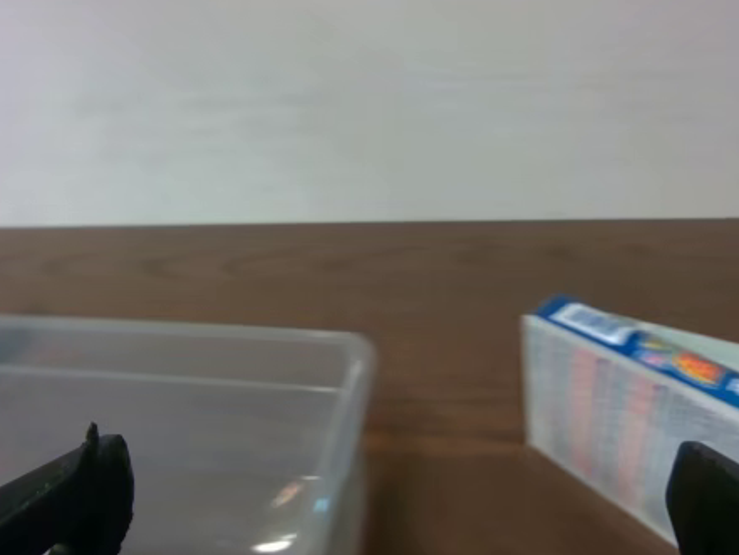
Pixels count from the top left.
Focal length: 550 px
Which object has the greater depth, pixel (485, 503) or pixel (439, 108)?

pixel (439, 108)

Which object has the greater depth, pixel (562, 317) or pixel (10, 203)?

pixel (10, 203)

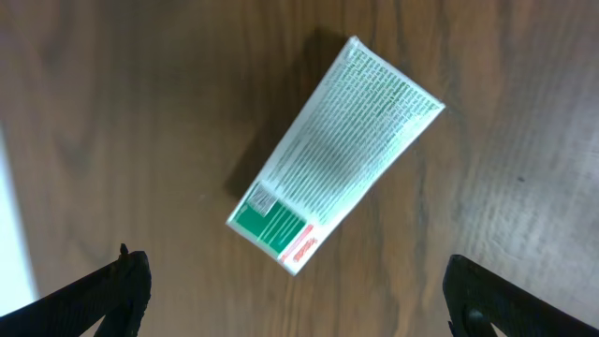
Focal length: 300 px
Which object has the greater depth, pixel (565, 223) or pixel (110, 301)?

pixel (565, 223)

Which object has the greater depth, pixel (430, 182) or pixel (96, 93)?

pixel (96, 93)

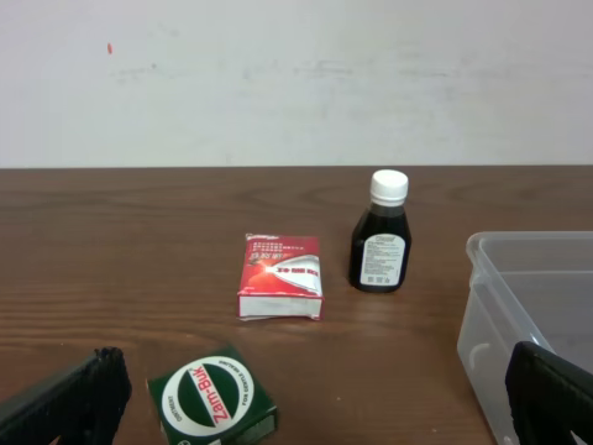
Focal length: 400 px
Which object has the greater depth, pixel (487, 261) or pixel (547, 310)?

pixel (547, 310)

Which object has the greater depth, pixel (120, 202) or pixel (394, 261)?

pixel (120, 202)

